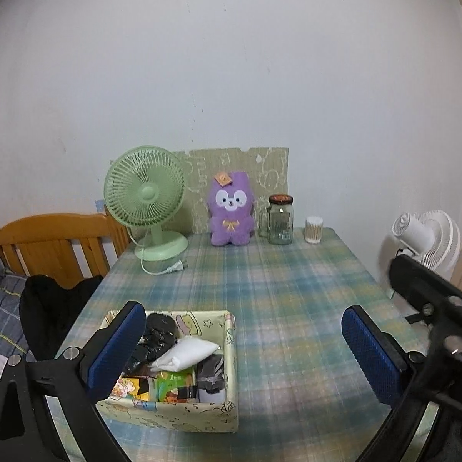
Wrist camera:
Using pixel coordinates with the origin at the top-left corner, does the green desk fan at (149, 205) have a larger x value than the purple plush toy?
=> no
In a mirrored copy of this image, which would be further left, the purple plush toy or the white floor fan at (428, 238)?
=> the white floor fan
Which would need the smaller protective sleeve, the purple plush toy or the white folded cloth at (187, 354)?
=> the white folded cloth
